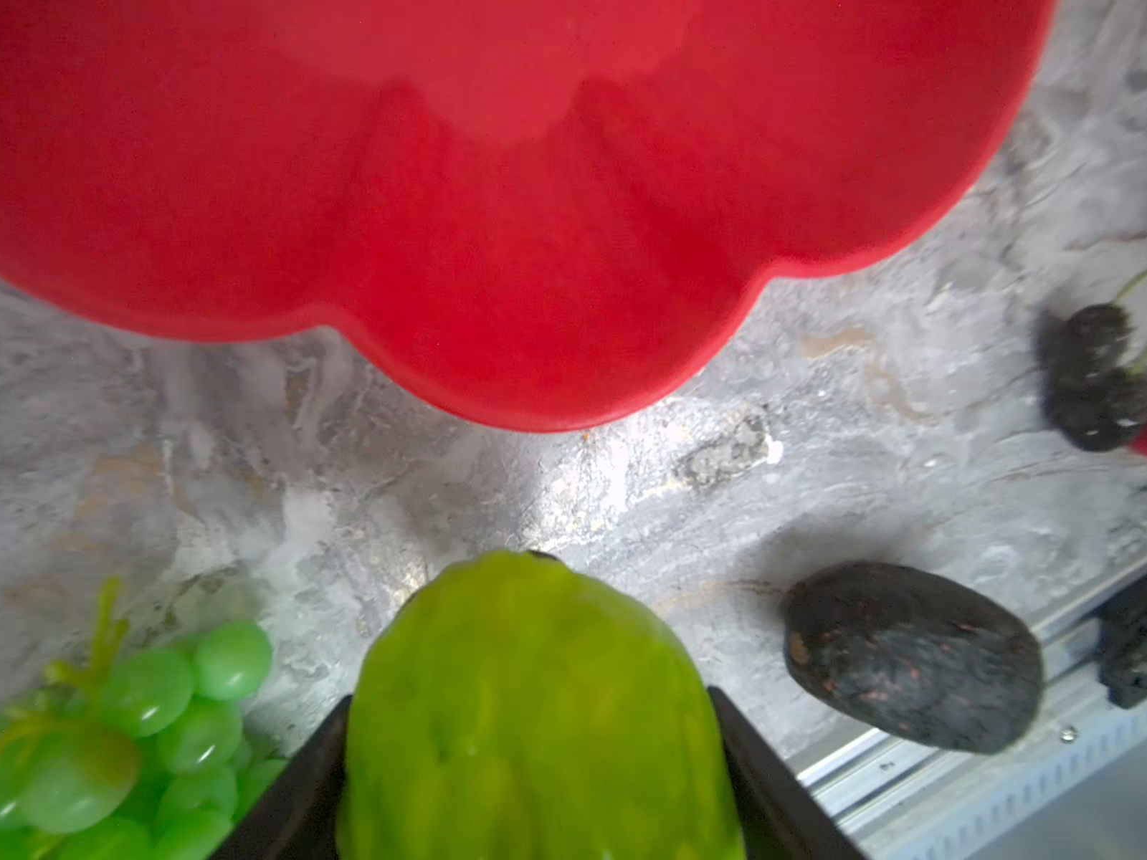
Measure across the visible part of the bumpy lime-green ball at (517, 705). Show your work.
Real size ~ 5.6 cm
Opposite edges: (351, 705), (711, 705)
Apparent size = 711 - 351 = 360 px
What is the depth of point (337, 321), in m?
0.084
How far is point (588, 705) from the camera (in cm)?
6.6
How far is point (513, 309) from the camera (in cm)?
10.7
